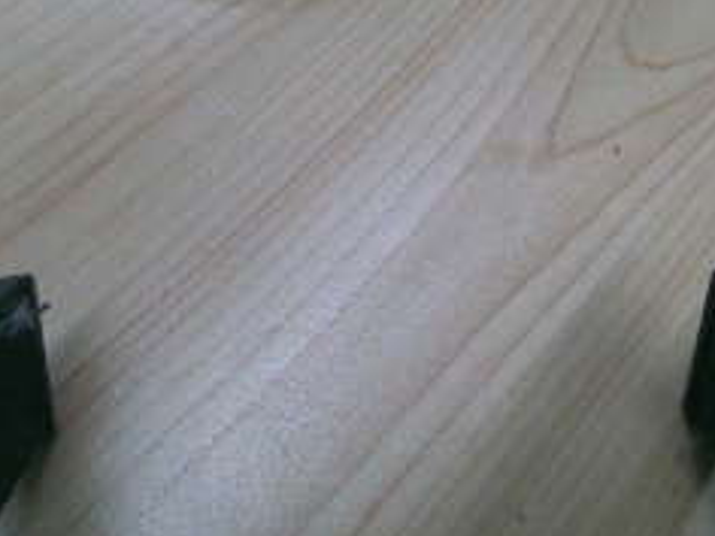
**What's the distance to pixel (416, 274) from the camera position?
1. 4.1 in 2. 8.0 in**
1.

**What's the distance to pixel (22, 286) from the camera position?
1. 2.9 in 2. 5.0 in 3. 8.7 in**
1.

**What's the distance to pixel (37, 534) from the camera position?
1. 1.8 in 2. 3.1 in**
2.

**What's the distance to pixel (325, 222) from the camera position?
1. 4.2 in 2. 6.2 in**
1.

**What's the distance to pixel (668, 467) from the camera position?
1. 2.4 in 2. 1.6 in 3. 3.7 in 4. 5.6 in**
3.

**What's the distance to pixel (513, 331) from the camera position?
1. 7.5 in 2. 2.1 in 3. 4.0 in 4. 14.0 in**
3.

